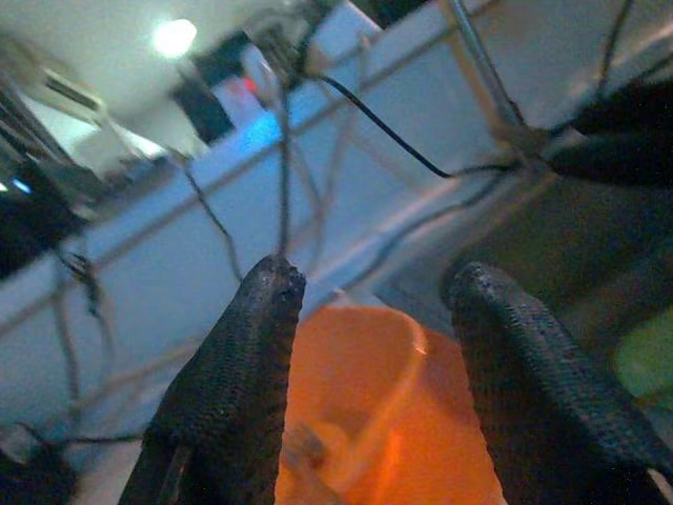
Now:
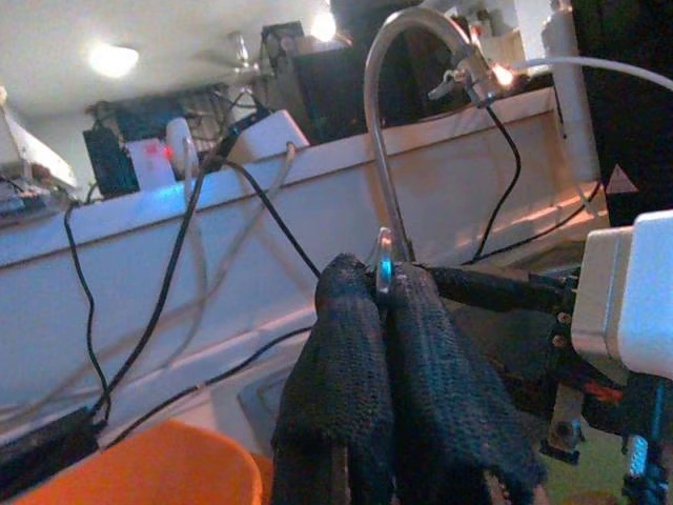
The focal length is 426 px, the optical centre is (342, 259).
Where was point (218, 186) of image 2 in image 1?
[304, 102]
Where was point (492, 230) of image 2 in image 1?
[612, 65]
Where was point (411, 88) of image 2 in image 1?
out of view
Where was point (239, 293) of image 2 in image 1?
[351, 200]
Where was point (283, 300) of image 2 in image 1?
[394, 197]
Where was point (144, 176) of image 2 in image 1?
[236, 114]
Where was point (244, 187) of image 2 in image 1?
[329, 97]
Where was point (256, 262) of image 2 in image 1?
[359, 167]
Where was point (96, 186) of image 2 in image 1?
[200, 137]
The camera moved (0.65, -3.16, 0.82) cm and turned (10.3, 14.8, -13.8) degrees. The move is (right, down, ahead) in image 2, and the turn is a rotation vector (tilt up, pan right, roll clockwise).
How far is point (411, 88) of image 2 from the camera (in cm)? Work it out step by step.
Match in image 1: out of view, so can't triangulate
Depth: about 62.6 cm
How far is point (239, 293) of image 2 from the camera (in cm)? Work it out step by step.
Match in image 1: (351, 200)
Lens distortion: small
Without the rotation = (351, 200) rotated by (-10.3, -14.8, 13.8) degrees = (245, 267)
Disparity in y = 267 - 293 = -26 px
Pixels from centre = 267 - 259 = 8 px
Depth = (focal length * move down - pixels from centre * move ahead) / disparity = (426 * (-3.16) - 8 * 0.82) / (-26) = (-1346.16 - 6.56) / (-26) = -1352.72 / (-26) = 52.0 cm
